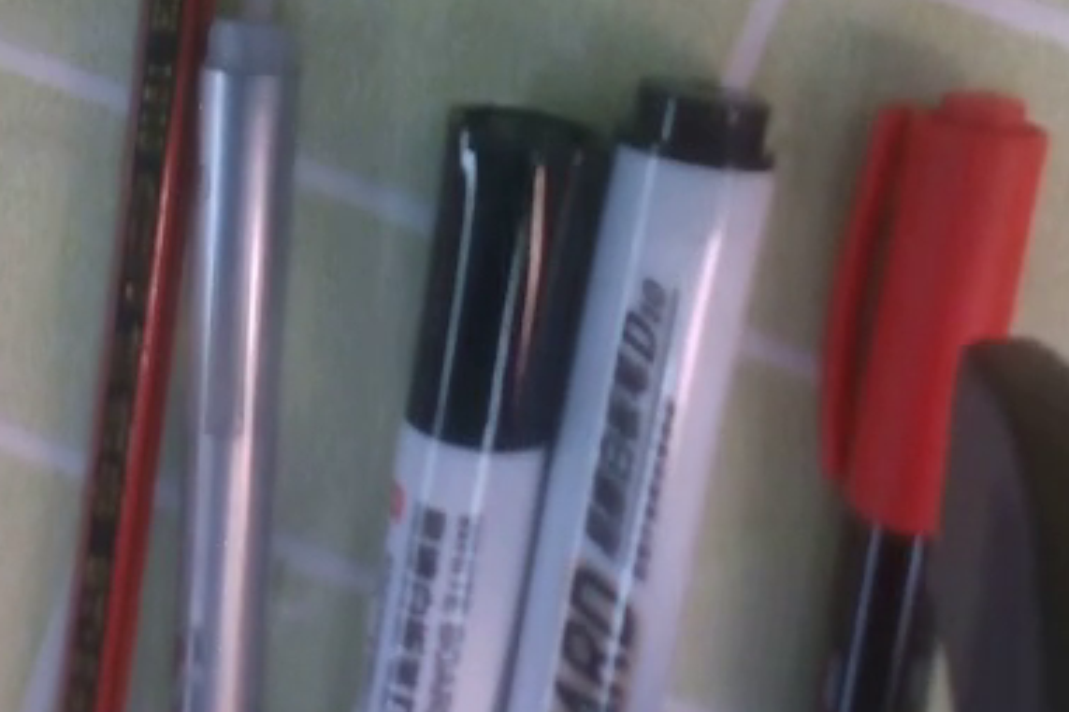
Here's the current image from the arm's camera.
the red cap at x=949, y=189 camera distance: 15 cm
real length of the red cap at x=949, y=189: 4 cm
